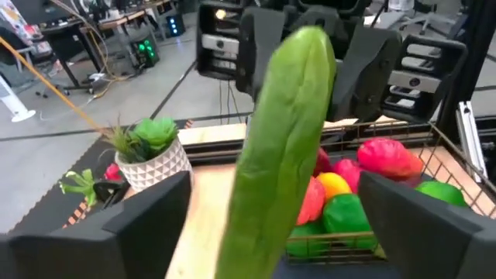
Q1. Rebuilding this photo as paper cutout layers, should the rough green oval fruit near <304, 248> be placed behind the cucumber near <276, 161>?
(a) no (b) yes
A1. (b)

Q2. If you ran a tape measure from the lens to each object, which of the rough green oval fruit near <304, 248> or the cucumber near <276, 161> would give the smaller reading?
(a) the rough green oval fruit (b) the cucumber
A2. (b)

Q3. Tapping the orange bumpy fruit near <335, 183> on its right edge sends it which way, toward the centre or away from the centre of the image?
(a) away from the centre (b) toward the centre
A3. (b)

